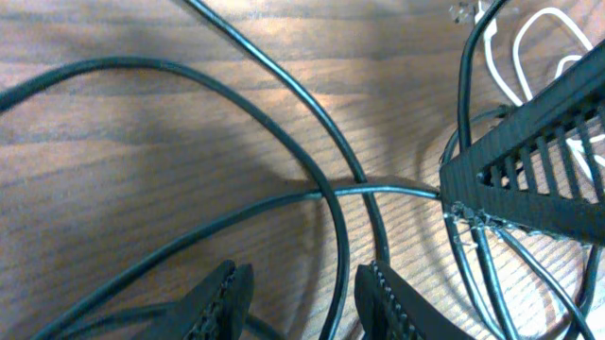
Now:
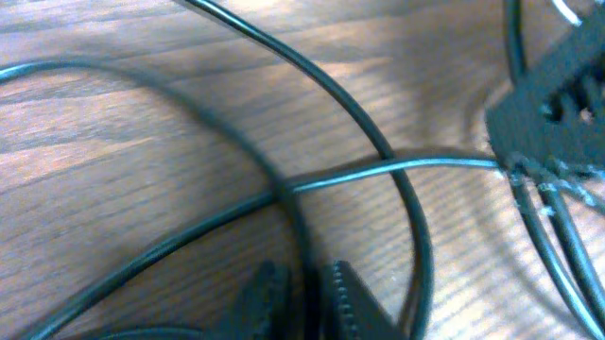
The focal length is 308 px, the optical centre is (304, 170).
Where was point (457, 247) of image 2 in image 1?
[406, 257]
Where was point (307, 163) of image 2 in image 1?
[296, 180]
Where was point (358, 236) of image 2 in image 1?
[333, 244]
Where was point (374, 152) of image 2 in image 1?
[351, 174]
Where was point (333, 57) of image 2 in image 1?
[322, 88]
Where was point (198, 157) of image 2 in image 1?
[204, 166]
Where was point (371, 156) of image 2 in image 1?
[348, 177]
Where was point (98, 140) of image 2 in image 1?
[110, 141]
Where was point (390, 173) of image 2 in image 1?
[362, 193]
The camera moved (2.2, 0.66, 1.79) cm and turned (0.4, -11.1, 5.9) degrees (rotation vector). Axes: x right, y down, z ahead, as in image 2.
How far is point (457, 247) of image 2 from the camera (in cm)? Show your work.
Same point in image 1: (406, 257)
Lens distortion: small
With the camera's turn undone = (406, 257) rotated by (-0.4, 11.1, -5.9) degrees = (488, 252)
Disparity in x = 488 − 457 = 31 px
Pixels from centre = 488 − 304 = 184 px
Depth = (focal length × move right − pixels from centre × move ahead) / disparity = (308 × 2.2 − 184 × 1.79) / 31 = (677.6 − 329.36) / 31 = 348.24 / 31 = 11.2 cm
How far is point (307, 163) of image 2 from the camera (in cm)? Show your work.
Same point in image 1: (296, 180)
Lens distortion: small
With the camera's turn undone = (296, 180) rotated by (-0.4, 11.1, -5.9) degrees = (357, 180)
Disparity in x = 357 − 307 = 50 px
Pixels from centre = 357 − 304 = 53 px
Depth = (focal length × move right − pixels from centre × move ahead) / disparity = (308 × 2.2 − 53 × 1.79) / 50 = (677.6 − 94.87) / 50 = 582.73 / 50 = 11.7 cm
